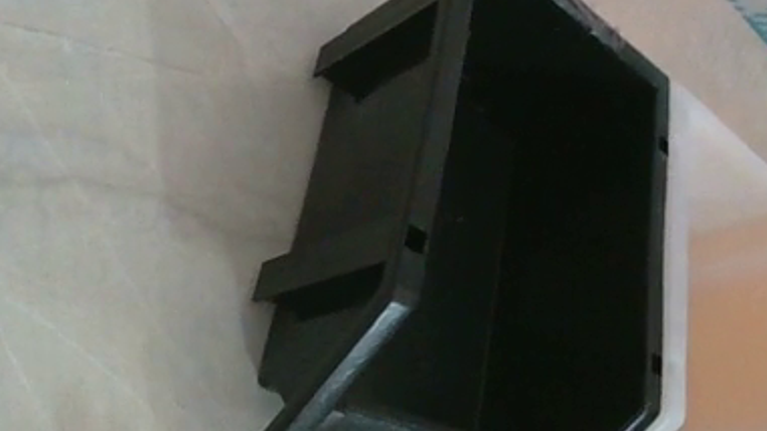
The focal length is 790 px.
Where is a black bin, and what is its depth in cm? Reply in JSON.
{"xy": [504, 220], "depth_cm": 35.1}
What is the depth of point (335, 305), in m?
0.230
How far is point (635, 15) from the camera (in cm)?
48.3
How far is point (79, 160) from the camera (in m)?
0.233
